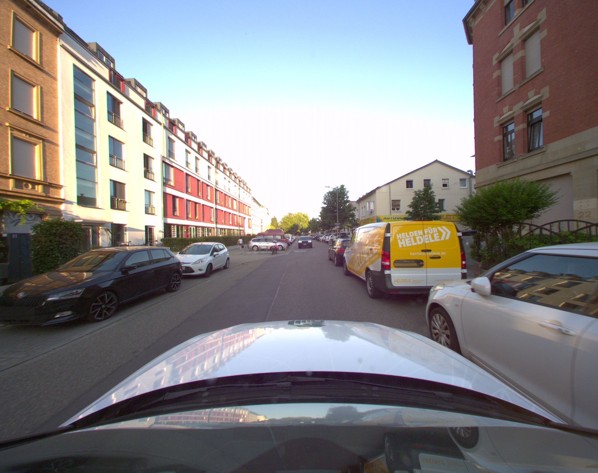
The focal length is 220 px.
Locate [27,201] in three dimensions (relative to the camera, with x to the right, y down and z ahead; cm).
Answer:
(-1530, -183, 1242)

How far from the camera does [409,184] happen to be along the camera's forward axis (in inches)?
1338

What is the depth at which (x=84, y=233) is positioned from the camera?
29.1 ft

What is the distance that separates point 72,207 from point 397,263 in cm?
2055

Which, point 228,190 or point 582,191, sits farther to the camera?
point 228,190

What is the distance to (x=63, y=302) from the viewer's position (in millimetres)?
4108

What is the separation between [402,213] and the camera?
107 feet

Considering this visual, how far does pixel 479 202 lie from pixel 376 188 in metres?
27.3

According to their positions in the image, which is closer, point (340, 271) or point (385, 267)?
point (385, 267)

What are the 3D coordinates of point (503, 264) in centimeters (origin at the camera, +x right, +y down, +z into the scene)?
(192, 28, 215)

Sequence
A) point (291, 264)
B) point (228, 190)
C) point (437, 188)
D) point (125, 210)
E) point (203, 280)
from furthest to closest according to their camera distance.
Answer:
point (228, 190)
point (437, 188)
point (125, 210)
point (291, 264)
point (203, 280)

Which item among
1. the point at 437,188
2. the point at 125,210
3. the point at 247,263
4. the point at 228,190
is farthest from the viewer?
the point at 228,190

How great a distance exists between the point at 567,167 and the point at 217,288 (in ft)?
49.2

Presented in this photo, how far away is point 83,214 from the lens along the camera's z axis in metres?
15.9

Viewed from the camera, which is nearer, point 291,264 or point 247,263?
point 291,264

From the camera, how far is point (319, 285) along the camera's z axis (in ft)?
23.1

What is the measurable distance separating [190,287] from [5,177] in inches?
523

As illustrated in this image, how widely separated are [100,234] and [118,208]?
2.86 meters

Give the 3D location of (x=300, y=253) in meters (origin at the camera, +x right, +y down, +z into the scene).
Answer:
(-0.25, 1.63, 20.36)

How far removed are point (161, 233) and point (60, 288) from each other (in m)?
23.0

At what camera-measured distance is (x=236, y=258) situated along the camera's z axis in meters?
17.1

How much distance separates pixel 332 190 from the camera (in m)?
36.4

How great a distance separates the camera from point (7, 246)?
6422mm
